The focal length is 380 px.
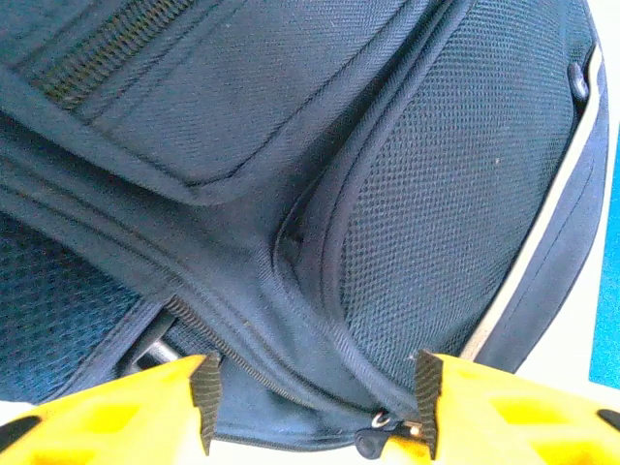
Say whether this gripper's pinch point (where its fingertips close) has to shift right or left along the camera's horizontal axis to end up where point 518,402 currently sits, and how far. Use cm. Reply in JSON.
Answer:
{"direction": "right", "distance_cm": 3.7}

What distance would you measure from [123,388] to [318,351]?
3.12 inches

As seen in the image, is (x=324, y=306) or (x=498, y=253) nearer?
(x=324, y=306)

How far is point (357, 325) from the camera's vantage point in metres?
0.126

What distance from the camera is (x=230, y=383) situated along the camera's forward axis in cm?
14.8

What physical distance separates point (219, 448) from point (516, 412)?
162mm

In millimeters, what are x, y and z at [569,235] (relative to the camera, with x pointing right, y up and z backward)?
(138, -2, -202)

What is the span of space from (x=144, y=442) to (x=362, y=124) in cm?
10.3

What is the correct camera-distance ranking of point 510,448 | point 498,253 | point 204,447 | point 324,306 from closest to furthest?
point 510,448
point 204,447
point 324,306
point 498,253

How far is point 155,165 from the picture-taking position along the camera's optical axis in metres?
0.085

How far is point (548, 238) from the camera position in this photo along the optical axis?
19.0cm

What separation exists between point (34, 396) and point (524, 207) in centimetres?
19.7

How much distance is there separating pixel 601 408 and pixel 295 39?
0.104 metres

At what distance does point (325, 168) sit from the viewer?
4.90 inches

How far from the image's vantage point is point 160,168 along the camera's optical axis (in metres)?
0.085

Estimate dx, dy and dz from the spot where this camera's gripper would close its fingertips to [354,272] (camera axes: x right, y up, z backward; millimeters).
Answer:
(12, 22, -28)

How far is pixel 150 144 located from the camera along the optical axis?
82mm

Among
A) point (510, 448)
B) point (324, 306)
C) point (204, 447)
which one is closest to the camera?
point (510, 448)

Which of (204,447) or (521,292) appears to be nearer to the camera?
(204,447)

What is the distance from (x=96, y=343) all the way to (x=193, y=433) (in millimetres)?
53

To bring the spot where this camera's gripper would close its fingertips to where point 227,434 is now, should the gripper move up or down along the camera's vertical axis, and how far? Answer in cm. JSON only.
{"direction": "down", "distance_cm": 5.4}

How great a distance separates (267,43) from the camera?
0.097m

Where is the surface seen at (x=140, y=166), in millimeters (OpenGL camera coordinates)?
(-37, 14, -83)

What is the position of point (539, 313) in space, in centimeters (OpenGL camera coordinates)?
(12.0, -4.3, -19.9)

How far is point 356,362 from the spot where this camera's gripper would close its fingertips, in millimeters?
39

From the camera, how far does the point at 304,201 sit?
0.124 meters

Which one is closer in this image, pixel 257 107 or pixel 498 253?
pixel 257 107
